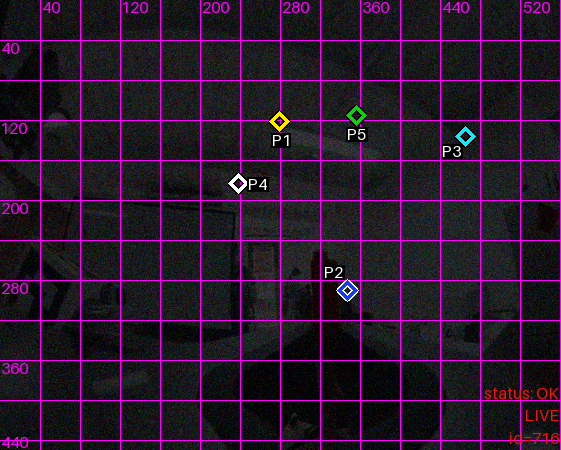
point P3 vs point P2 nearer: point P3
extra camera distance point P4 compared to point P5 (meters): 1.53
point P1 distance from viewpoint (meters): 1.97
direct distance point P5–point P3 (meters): 1.22
